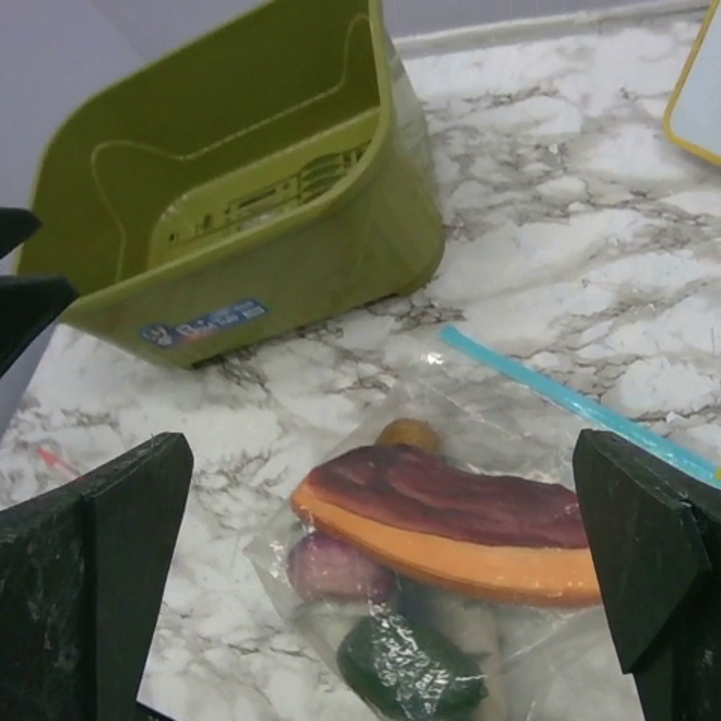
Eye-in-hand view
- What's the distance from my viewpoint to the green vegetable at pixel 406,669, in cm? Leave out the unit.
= 38.3
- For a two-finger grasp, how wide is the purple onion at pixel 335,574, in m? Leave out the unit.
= 0.038
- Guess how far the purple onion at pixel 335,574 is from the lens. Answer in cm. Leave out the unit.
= 43.5
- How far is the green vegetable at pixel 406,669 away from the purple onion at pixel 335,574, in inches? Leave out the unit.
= 3.2
